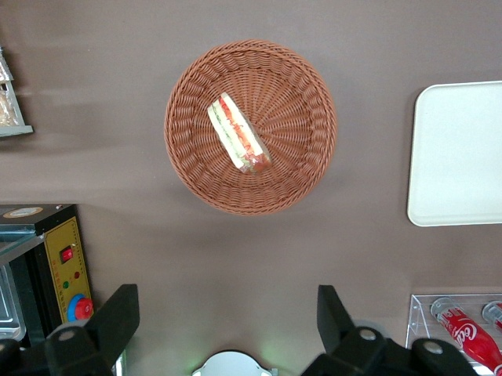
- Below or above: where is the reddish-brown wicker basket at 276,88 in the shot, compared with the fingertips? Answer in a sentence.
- In the shot, the reddish-brown wicker basket at 276,88 is above the fingertips.
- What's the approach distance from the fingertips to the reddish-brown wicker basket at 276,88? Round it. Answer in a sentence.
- To be level with the reddish-brown wicker basket at 276,88, the gripper must still advance 40 centimetres.
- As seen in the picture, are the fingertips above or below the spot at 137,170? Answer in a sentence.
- In the picture, the fingertips are below the spot at 137,170.
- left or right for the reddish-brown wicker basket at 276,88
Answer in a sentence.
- With respect to the fingers, the reddish-brown wicker basket at 276,88 is located on the right.
